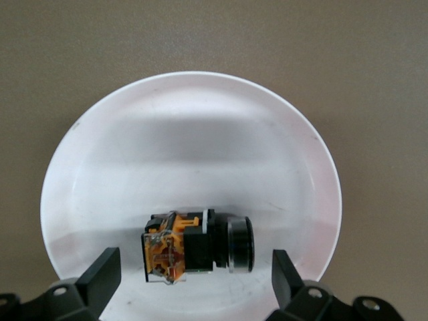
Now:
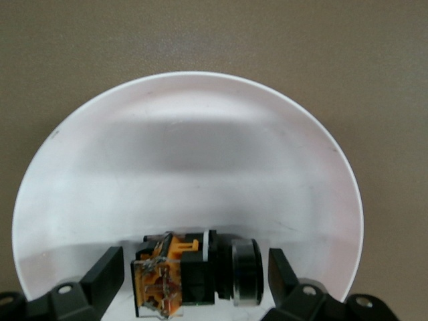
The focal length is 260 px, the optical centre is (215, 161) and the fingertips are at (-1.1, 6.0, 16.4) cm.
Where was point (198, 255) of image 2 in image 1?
[198, 229]
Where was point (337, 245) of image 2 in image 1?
[319, 222]
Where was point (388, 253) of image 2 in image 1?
[366, 231]
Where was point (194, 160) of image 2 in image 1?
[194, 148]
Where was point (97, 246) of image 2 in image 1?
[110, 224]
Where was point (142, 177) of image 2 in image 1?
[149, 163]
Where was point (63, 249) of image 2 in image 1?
[82, 226]
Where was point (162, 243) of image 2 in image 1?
[167, 220]
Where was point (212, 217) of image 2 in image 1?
[211, 198]
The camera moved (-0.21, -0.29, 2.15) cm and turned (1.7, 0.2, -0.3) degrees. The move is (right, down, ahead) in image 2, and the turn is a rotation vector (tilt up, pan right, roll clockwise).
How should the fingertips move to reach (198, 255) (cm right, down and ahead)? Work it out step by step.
Match in image 1: (198, 229)
Lens distortion: small
With the camera's turn undone = (198, 229) rotated by (-1.7, -0.2, 0.3) degrees = (197, 237)
Parallax in y = 237 - 255 = -18 px
Pixels from centre = 237 - 161 = 76 px
Depth = (focal length * move down - pixels from centre * move ahead) / parallax = (260 * (-0.29) - 76 * 2.15) / (-18) = (-75.4 - 163.4) / (-18) = -238.8 / (-18) = 13.3 cm
Right of the camera = (x - centre x) * depth / focal length = (198 - 215) * 13.3 / 260 = -0.9 cm
Down from the camera = (y - centre y) * depth / focal length = (255 - 161) * 13.3 / 260 = 4.8 cm
From the fingertips = (right, down, depth) - fingertips = (-0.9, 4.8, 13.3) - (-1.1, 6.0, 16.4) = (0.2, -1.2, -3.1) cm
Is that point where the fingertips would close? maybe
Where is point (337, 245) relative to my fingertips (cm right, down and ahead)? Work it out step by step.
Match in image 1: (319, 222)
Lens distortion: small
With the camera's turn undone = (319, 222) rotated by (-1.7, -0.2, 0.3) degrees = (318, 231)
Parallax in x = 318 - 337 = -19 px
Pixels from centre = 318 - 215 = 103 px
Depth = (focal length * move right - pixels from centre * move ahead) / parallax = (260 * (-0.21) - 103 * 2.15) / (-19) = (-54.6 - 221.45) / (-19) = -276.05 / (-19) = 14.5 cm
Right of the camera = (x - centre x) * depth / focal length = (337 - 215) * 14.5 / 260 = 6.8 cm
Down from the camera = (y - centre y) * depth / focal length = (245 - 161) * 14.5 / 260 = 4.7 cm
From the fingertips = (right, down, depth) - fingertips = (6.8, 4.7, 14.5) - (-1.1, 6.0, 16.4) = (7.9, -1.3, -1.9) cm
Is that point where the fingertips would close? no
